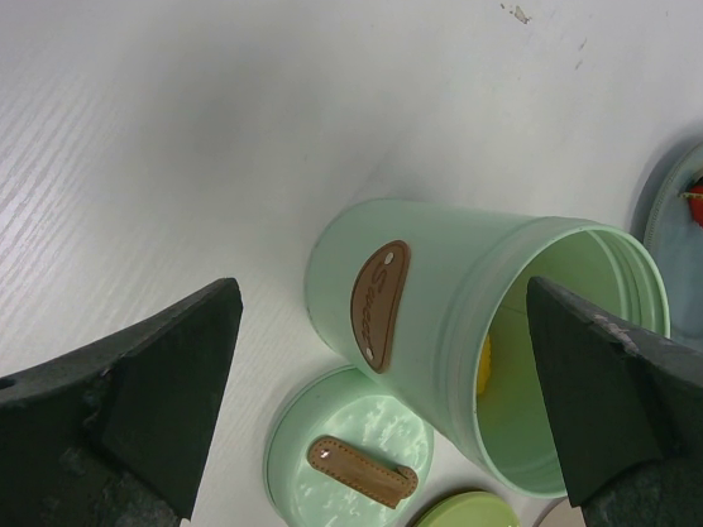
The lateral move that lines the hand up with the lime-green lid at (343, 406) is 0.023m to the left.
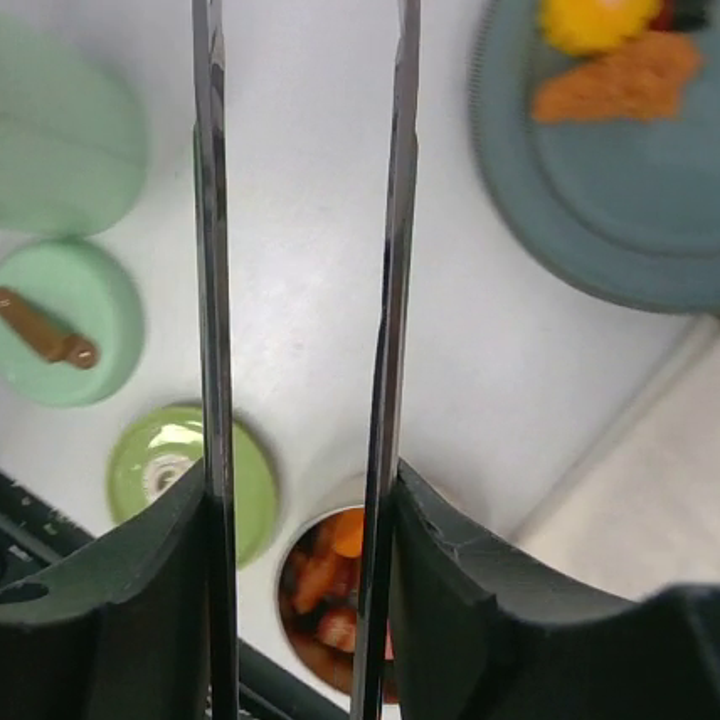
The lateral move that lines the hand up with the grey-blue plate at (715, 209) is 0.205m to the right.
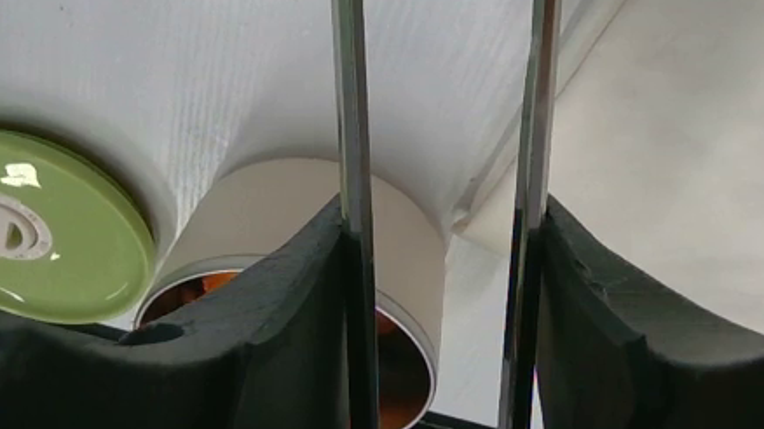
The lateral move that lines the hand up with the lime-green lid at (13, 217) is 0.191m to the left.
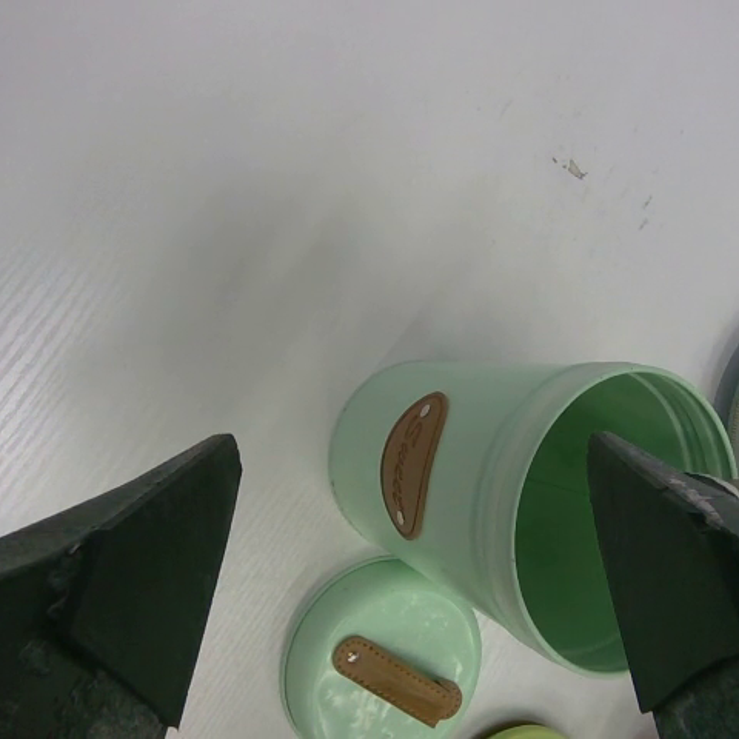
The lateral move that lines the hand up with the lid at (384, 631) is 0.015m to the left.
